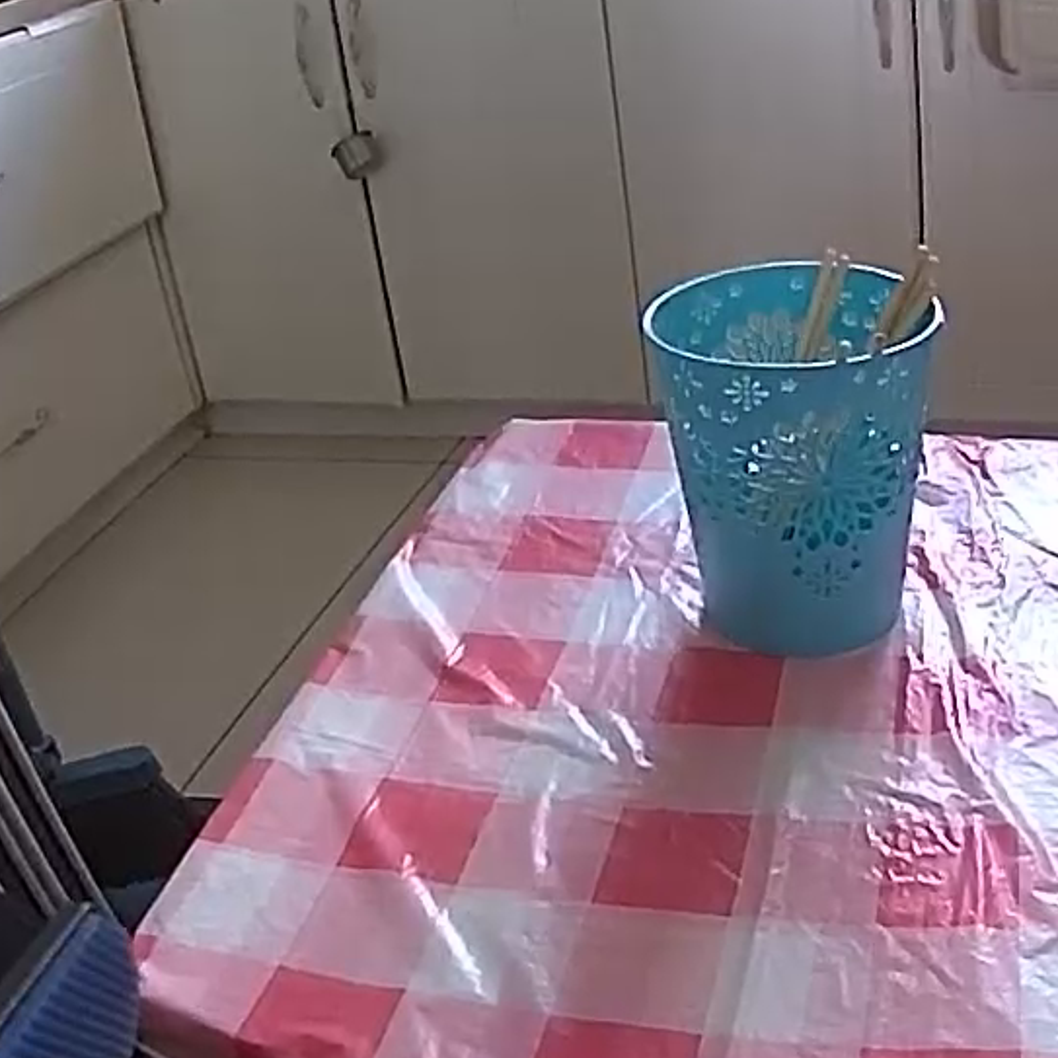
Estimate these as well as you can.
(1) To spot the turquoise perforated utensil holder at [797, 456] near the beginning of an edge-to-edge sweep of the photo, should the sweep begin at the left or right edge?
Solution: Right
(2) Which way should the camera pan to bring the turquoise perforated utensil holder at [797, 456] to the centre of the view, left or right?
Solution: Right
